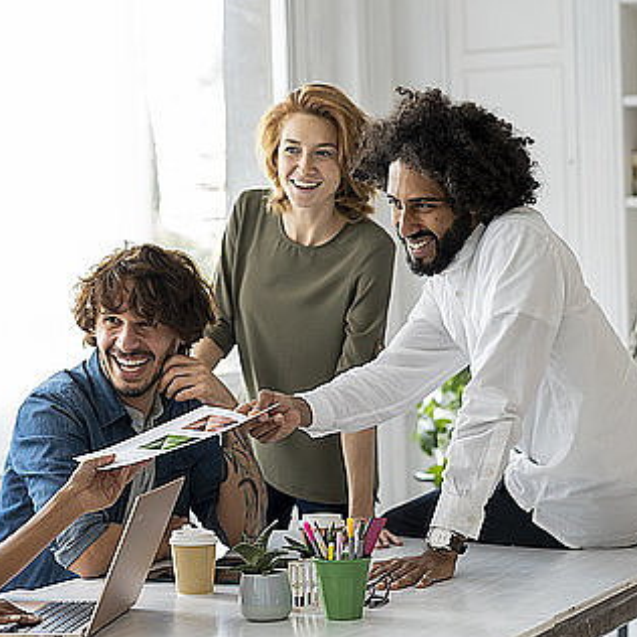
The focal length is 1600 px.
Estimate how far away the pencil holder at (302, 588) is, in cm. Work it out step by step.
Edges: (300, 559), (308, 611)
Actual size: about 7.7 cm
Size in pixels = sqrt((308 - 300)^2 + (611 - 559)^2) = 53 px
Depth = focal length * actual size / size in pixels = 1600 * 7.7 / 53 = 232.5 cm
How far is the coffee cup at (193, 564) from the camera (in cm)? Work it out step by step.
Edges: (191, 525), (191, 596)
Actual size: about 11.1 cm
Size in pixels = 596 - 525 = 71 px
Depth = focal length * actual size / size in pixels = 1600 * 11.1 / 71 = 250.1 cm
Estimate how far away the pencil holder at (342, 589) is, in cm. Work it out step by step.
Edges: (342, 559), (342, 621)
Actual size: about 8.8 cm
Size in pixels = 621 - 559 = 62 px
Depth = focal length * actual size / size in pixels = 1600 * 8.8 / 62 = 227.1 cm
